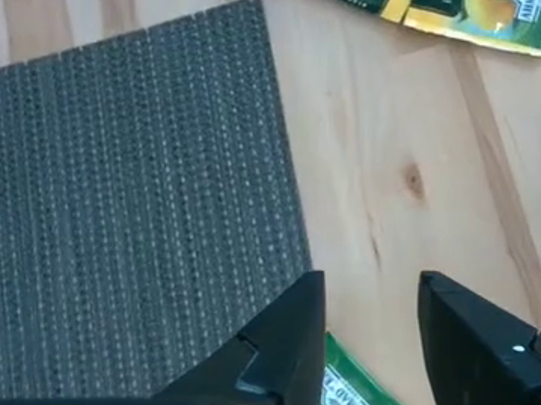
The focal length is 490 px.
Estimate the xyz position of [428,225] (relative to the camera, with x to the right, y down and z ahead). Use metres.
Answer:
(0.080, 0.011, 0.238)

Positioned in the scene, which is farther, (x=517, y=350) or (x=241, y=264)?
(x=241, y=264)

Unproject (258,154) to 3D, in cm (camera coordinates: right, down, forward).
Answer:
(-0.5, -2.6, 26.8)

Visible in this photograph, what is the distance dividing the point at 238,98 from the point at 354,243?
0.103 meters

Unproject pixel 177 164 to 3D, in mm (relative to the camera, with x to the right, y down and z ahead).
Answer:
(-50, -21, 280)

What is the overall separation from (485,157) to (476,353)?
0.615ft

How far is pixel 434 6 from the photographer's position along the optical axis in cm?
25.1

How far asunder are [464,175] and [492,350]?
0.186 metres

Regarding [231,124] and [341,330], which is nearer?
[341,330]

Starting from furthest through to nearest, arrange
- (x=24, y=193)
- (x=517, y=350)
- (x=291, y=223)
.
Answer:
(x=24, y=193)
(x=291, y=223)
(x=517, y=350)

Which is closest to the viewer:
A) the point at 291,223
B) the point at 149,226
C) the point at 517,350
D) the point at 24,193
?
the point at 517,350

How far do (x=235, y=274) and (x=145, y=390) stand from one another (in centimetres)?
7.7

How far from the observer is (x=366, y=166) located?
0.825 feet

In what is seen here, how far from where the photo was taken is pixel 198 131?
280 mm

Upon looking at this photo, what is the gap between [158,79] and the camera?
0.292 m

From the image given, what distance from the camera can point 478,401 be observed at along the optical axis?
2.79 inches

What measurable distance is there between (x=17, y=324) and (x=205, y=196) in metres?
0.130

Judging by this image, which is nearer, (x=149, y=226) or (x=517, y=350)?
(x=517, y=350)

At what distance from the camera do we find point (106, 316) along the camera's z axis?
278 mm

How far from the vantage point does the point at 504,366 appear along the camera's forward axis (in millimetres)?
63

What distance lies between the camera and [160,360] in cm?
26.5

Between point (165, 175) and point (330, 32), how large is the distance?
0.121 m

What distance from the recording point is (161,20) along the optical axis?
0.975ft
